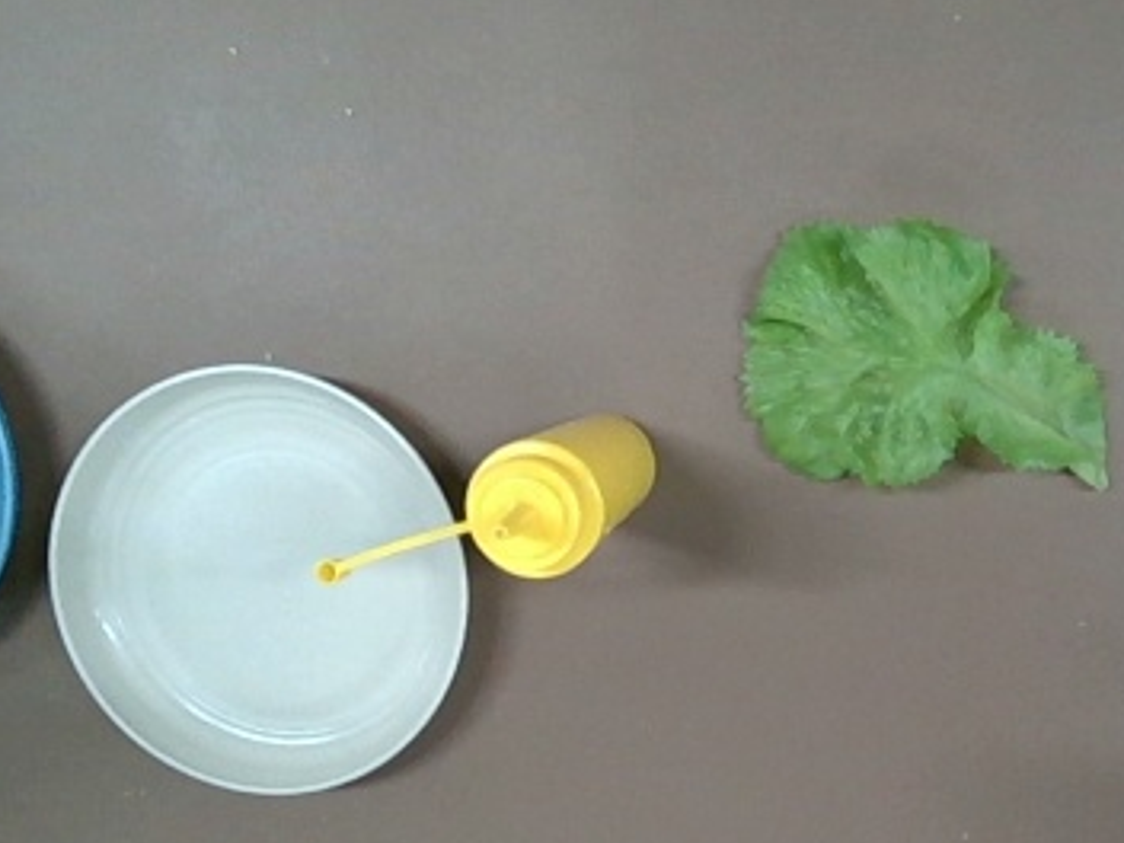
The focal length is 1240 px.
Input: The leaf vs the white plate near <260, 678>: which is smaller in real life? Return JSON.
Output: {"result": "leaf"}
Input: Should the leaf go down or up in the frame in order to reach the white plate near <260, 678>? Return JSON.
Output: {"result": "down"}
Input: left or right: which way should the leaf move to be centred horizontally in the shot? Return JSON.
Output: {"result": "left"}
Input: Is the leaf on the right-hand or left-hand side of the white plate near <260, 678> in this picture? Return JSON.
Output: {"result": "right"}
